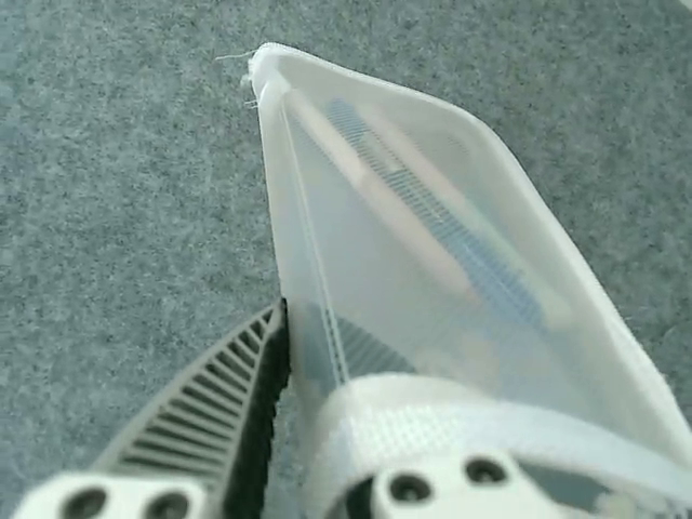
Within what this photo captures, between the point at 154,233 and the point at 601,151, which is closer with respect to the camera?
the point at 154,233

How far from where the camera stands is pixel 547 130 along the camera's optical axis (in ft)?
0.988

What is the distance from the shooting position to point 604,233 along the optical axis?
29.9cm

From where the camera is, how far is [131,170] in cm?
24.7

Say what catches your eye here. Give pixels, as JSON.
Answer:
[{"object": "translucent white pouch", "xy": [433, 249]}]

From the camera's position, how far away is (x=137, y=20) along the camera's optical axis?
0.850 feet

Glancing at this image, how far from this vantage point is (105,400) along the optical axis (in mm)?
232

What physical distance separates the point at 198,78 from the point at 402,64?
0.383ft

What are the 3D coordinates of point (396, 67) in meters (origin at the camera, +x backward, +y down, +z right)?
(-0.287, -0.114, 0.029)

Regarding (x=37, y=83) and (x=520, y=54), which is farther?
(x=520, y=54)

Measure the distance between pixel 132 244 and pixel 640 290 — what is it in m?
0.291

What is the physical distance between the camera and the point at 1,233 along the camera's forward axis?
233 mm

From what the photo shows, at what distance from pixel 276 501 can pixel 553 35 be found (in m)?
0.317

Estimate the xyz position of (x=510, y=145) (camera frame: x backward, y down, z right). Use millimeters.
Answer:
(-295, -70, 99)

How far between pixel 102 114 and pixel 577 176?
27.2 centimetres

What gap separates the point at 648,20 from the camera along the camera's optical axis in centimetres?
32.7

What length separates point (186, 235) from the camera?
24.8 cm
